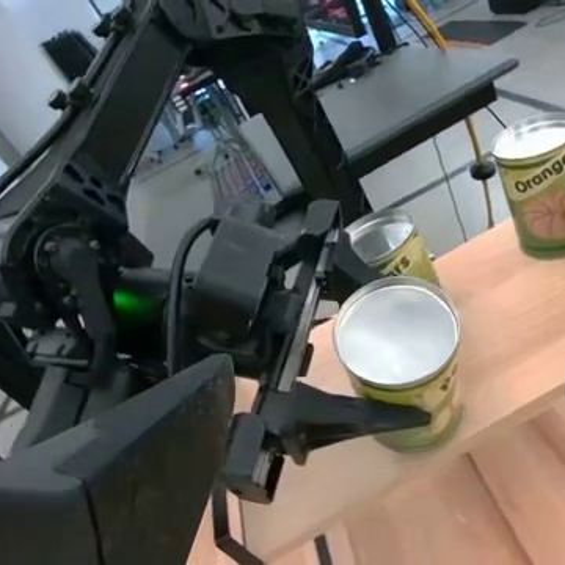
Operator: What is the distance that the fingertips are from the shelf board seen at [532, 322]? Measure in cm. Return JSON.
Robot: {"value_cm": 30.1}
